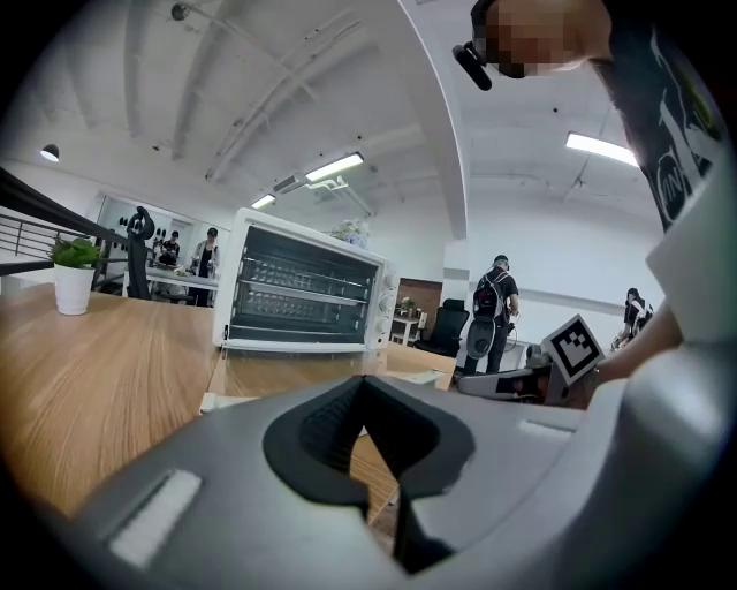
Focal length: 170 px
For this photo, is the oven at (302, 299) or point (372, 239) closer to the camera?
the oven at (302, 299)
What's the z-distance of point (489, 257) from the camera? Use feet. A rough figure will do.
8 feet
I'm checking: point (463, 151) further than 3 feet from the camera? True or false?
true
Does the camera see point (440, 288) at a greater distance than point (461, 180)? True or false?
true
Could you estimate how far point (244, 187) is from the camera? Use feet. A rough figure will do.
13 feet
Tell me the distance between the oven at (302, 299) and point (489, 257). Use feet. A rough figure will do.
10 feet
